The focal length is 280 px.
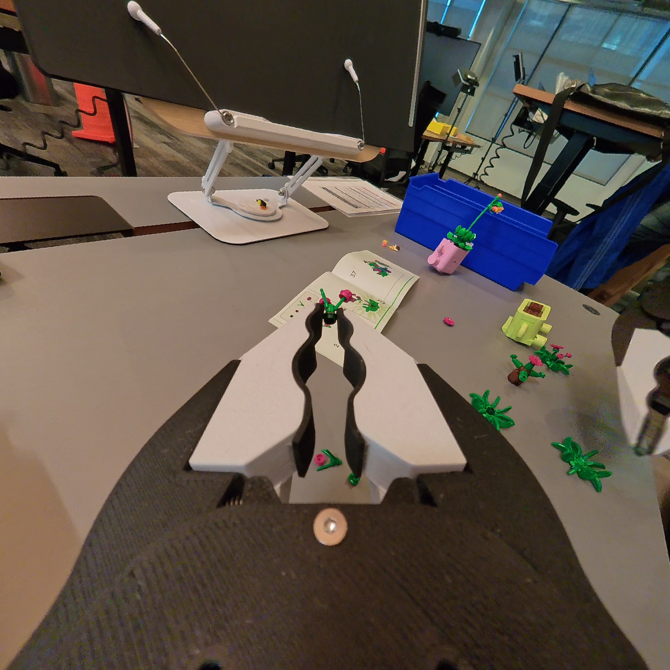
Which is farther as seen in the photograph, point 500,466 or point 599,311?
point 599,311

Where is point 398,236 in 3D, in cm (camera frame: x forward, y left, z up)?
(58.6, -13.3, 20.5)

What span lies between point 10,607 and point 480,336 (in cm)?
44.5

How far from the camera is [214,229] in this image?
1.287 ft

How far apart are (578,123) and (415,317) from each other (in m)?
1.646

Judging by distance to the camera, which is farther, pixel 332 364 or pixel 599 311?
pixel 599 311

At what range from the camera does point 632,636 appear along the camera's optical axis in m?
0.175

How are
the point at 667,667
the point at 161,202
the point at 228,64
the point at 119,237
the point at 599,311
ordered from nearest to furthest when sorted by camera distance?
the point at 667,667
the point at 228,64
the point at 119,237
the point at 161,202
the point at 599,311

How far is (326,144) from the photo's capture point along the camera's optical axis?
1.177 ft

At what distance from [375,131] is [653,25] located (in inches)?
292.55

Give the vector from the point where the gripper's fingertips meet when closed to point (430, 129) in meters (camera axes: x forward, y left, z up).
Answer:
(3.467, -1.229, 2.635)

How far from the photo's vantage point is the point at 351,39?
1.152 feet

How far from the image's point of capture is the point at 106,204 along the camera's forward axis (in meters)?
0.367

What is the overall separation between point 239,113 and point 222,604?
369 mm

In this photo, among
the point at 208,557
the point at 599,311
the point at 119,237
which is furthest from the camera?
the point at 599,311

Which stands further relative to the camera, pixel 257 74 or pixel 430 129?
pixel 430 129

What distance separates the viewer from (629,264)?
6.048 ft

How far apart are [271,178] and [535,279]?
1.875ft

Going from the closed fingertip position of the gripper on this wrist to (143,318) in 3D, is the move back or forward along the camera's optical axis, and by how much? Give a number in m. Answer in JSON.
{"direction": "forward", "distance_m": 0.099}

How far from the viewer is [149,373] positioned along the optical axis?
0.214 metres

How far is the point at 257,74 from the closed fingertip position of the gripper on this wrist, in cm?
31.1

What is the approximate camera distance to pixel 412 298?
1.351 ft

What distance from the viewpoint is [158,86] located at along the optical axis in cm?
25.1

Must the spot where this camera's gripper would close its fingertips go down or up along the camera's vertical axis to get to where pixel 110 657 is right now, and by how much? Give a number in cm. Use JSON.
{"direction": "down", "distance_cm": 5.7}

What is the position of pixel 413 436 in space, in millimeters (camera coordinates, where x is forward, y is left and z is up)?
(71, -20, -25)

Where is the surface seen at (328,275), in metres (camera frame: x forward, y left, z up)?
(0.365, 0.009, 0.077)

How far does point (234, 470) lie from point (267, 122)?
1.174 ft
